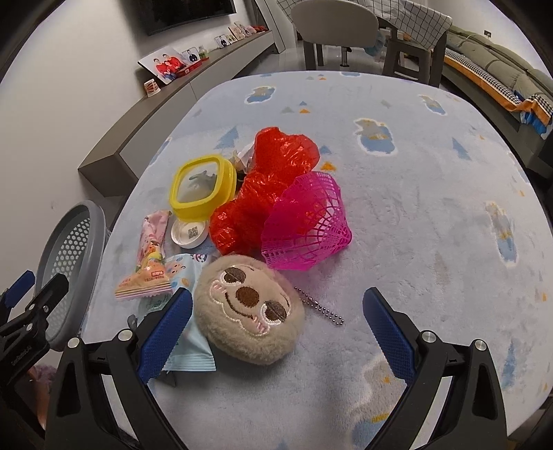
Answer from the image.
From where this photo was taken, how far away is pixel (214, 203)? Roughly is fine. 181 millimetres
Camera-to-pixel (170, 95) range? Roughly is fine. 658 millimetres
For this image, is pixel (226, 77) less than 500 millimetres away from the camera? no
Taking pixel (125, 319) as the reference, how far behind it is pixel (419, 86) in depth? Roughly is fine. 163 millimetres
